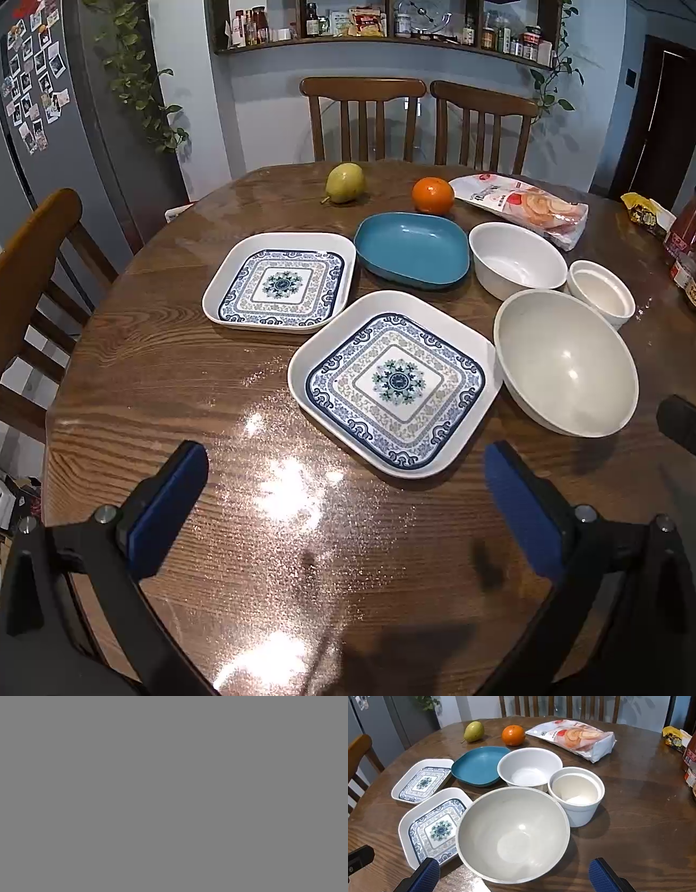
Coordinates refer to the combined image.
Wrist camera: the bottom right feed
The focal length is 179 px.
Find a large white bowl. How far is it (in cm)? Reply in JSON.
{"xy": [513, 835], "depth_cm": 26.5}
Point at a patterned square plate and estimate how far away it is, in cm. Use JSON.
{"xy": [433, 826], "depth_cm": 29.9}
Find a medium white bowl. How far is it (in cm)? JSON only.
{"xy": [530, 768], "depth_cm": 36.2}
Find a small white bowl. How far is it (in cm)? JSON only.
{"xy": [577, 794], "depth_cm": 29.1}
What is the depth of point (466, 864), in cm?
18.8
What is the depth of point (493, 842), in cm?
25.7
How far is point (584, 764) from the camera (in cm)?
37.7
